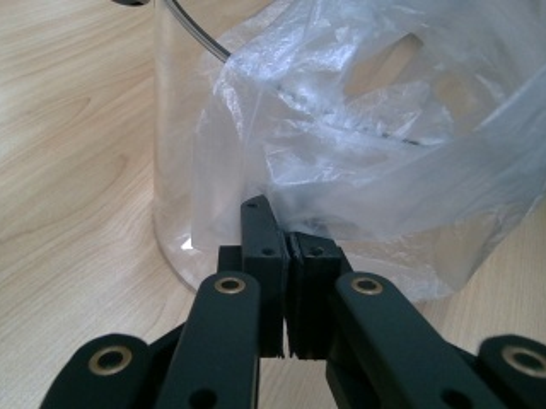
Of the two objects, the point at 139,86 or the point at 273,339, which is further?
the point at 139,86

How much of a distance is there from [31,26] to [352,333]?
382 mm

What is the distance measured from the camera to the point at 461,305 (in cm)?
27.9

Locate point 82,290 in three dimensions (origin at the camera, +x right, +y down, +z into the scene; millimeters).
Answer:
(-106, 48, 198)

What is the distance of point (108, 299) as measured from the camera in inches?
7.88

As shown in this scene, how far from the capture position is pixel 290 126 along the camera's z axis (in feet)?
0.34

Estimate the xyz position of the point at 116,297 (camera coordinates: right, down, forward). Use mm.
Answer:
(-88, 53, 202)

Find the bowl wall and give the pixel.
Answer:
(174, 171)

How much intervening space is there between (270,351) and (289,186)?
0.05 m

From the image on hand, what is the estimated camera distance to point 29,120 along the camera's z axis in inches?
9.94

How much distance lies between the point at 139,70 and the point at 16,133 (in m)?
0.12

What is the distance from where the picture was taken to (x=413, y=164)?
0.10m

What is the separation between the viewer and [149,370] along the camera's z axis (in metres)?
0.06

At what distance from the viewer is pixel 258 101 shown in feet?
0.34

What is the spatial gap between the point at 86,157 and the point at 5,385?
0.15 metres

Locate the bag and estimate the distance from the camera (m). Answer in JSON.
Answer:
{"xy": [393, 145], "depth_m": 0.098}

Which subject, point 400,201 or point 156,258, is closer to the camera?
point 400,201

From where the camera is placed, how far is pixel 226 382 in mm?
49

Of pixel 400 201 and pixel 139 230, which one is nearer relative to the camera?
pixel 400 201
